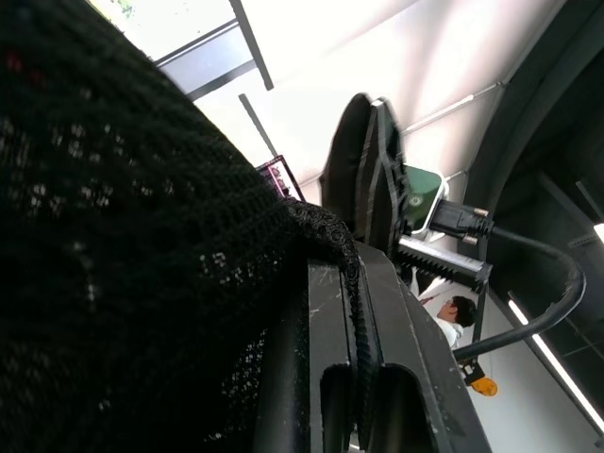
Q1. camera to the spot at pixel (x=294, y=231) distance pls
1. 79 mm 2. 43 mm 3. 145 mm
A1. 1. 79 mm

Q2. Where along the depth axis is the spot at pixel (x=364, y=306), counting from the camera?
1. 34 mm 2. 24 mm 3. 48 mm 4. 67 mm
A2. 4. 67 mm

Q3. distance the spot at pixel (x=103, y=23) and the spot at pixel (x=294, y=231)
1. 53 mm 2. 25 mm
A3. 1. 53 mm

Q4. Can you tell how far the spot at pixel (x=103, y=23) is from the camera?
1. 146 mm 2. 66 mm
A4. 2. 66 mm

Q5. Find the distance between the spot at pixel (x=139, y=53) and the camera.
1. 69 mm 2. 22 mm 3. 121 mm 4. 39 mm
A5. 1. 69 mm

Q6. How far back from the lens is the spot at pixel (x=326, y=242)?
1. 297 mm 2. 76 mm 3. 150 mm 4. 586 mm
A6. 2. 76 mm

